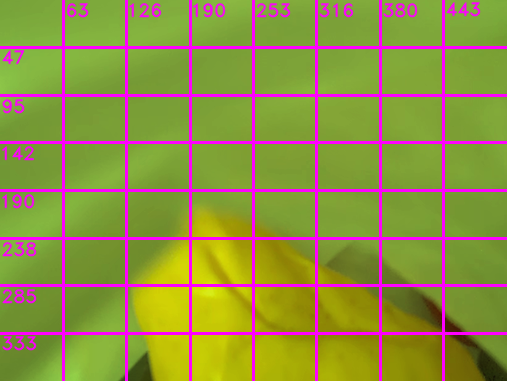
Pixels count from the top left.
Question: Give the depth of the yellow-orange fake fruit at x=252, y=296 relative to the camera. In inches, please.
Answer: 2.9 inches

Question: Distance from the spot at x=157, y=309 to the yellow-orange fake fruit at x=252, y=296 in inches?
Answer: 0.7 inches

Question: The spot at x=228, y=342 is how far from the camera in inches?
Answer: 2.8 inches

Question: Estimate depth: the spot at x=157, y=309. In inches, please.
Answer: 3.1 inches

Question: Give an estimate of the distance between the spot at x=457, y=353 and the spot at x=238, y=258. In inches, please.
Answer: 1.5 inches

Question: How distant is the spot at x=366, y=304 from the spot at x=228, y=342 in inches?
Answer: 1.0 inches

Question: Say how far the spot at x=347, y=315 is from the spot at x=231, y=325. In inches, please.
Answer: 0.8 inches

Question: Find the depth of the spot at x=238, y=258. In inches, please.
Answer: 3.0 inches

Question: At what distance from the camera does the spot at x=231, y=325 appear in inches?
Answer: 2.8 inches

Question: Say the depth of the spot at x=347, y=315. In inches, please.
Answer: 2.8 inches

